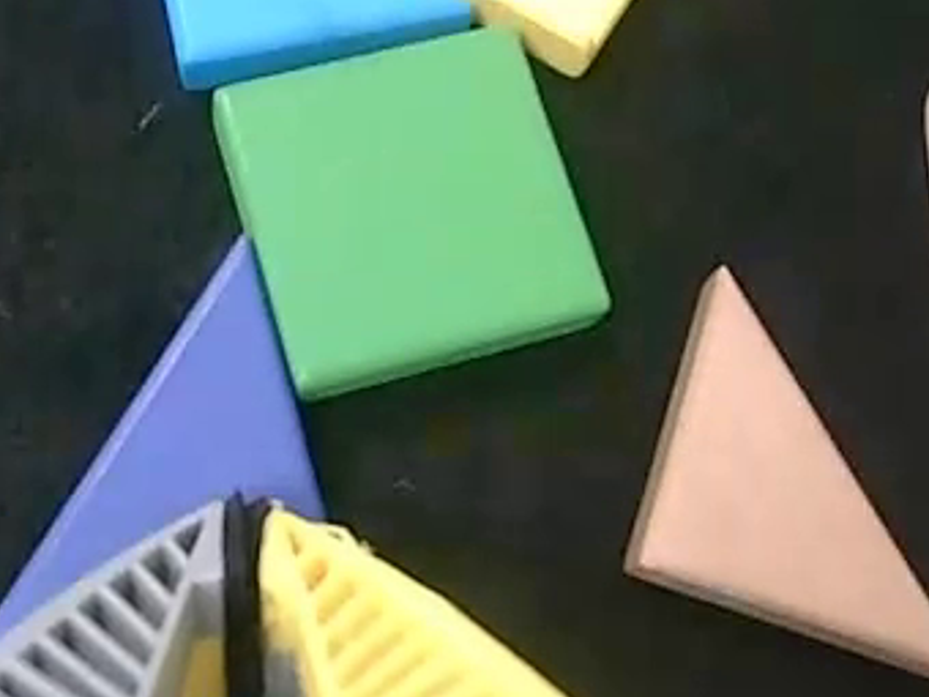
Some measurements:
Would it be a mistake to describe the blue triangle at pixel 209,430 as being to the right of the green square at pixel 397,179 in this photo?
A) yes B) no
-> A
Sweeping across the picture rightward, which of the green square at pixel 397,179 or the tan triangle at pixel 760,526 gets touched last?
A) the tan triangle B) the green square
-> A
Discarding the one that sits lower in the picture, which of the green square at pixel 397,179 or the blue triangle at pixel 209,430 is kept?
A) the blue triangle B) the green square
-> B
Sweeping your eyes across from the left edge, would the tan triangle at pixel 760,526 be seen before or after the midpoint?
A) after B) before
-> A
